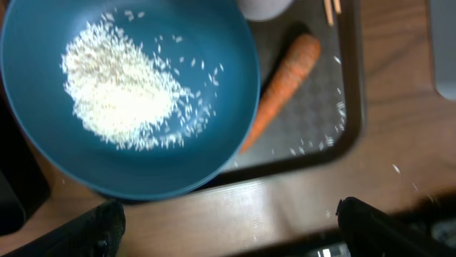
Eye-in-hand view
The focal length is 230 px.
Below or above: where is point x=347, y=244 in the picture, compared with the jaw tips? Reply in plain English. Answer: Point x=347, y=244 appears below the jaw tips in the picture.
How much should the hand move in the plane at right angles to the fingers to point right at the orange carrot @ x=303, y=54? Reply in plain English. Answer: 64 millimeters to the right and 42 millimeters up, then it's aligned.
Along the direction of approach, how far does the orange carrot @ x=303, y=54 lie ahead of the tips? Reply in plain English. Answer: Estimated 137 millimeters.
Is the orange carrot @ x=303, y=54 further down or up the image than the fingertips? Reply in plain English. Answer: The orange carrot @ x=303, y=54 is further up in the image.
